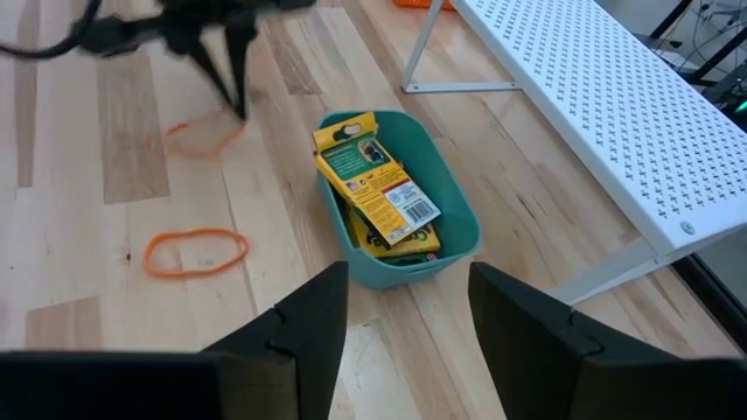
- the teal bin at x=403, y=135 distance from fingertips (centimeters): 27
